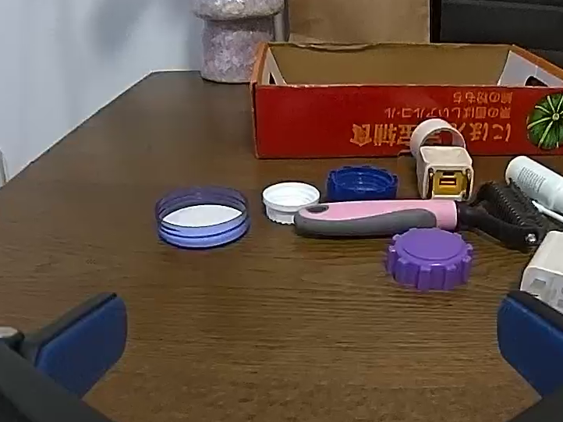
From the camera's view, the white spray bottle at pixel (x=552, y=193) is on which side of the purple toothed round cap at pixel (x=423, y=257): right or left?
Answer: right
Which side of the white spray bottle at pixel (x=552, y=193) needs a block so the purple toothed round cap at pixel (x=423, y=257) can't slide sideways into it, left or right, from the camera's view?
Answer: left
